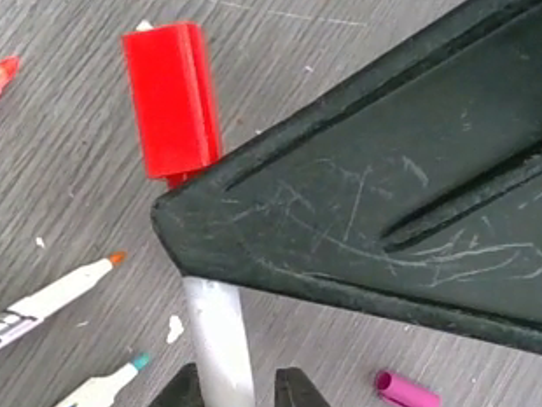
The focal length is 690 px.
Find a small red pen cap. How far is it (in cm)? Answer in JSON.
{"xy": [168, 67], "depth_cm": 10.7}
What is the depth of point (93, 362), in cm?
24.8
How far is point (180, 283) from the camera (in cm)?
26.2
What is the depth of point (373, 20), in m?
0.288
